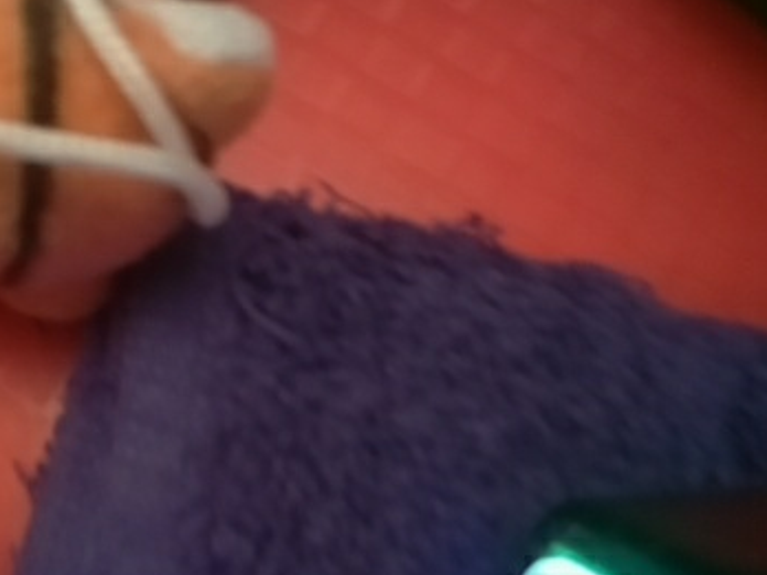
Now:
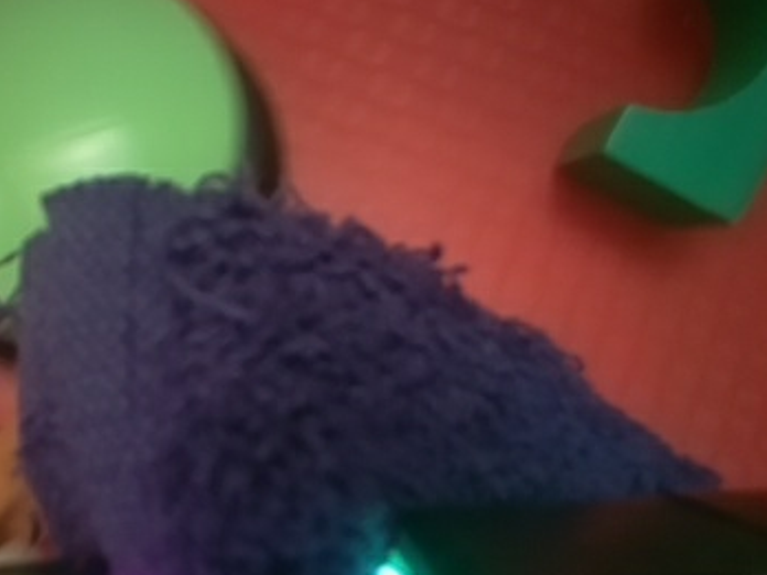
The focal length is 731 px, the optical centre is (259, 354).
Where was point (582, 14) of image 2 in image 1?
out of view
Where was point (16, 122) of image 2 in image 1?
out of view
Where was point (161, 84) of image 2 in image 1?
out of view
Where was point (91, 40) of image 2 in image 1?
out of view
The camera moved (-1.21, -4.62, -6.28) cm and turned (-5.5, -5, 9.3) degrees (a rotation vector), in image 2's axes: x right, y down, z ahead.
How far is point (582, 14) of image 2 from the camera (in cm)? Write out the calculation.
Match in image 1: out of view, so can't triangulate
Depth ≈ 16.7 cm
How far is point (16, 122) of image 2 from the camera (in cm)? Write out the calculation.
Match in image 1: out of view, so can't triangulate
Depth ≈ 12.9 cm
